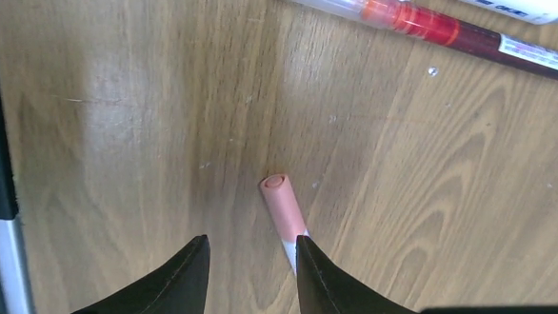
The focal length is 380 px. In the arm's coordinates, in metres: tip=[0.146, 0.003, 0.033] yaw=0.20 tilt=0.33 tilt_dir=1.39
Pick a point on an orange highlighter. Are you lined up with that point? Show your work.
Orange highlighter: pixel (277, 189)
Where the gripper would land: (245, 210)
Error right in the picture ≈ 0.014 m
Error up in the picture ≈ 0.013 m
Picture right, in the arm's axes = (cos(yaw), sin(yaw)) = (cos(0.20), sin(0.20)) = (0.980, 0.199)
Picture up, in the arm's axes = (-sin(yaw), cos(yaw)) = (-0.199, 0.980)
Move = error right × picture right + error up × picture up = 0.014 × (0.980, 0.199) + 0.013 × (-0.199, 0.980) = (0.011, 0.016) m
Target = tip + move = (0.146, 0.003) + (0.011, 0.016) = (0.157, 0.019) m
Length of the move = √(0.011² + 0.016²) = 0.019 m
Lined up (within 0.02 m)? 0.019 < 0.02, so yes
